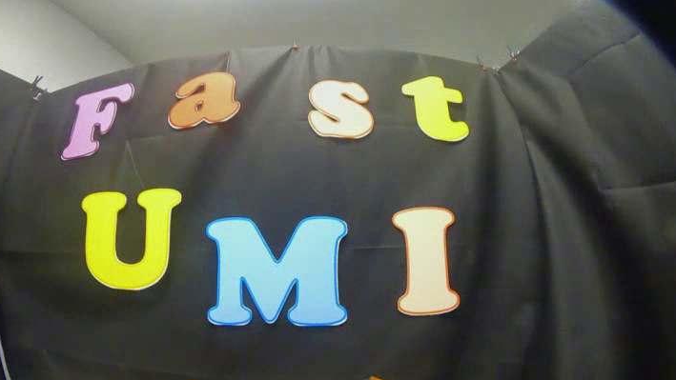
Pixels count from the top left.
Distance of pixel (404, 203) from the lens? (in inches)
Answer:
Around 31.3 inches.
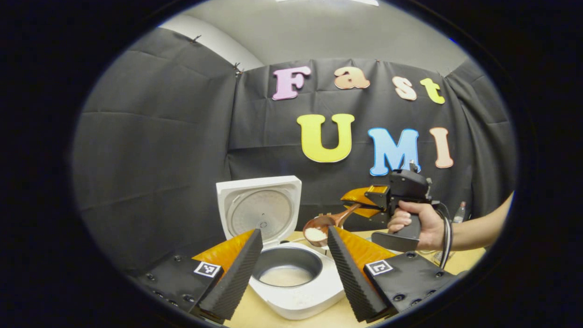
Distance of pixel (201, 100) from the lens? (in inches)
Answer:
Around 30.5 inches.
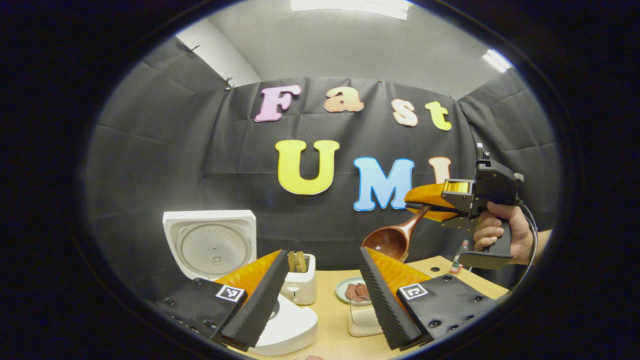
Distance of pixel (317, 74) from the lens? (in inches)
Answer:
Around 83.4 inches.
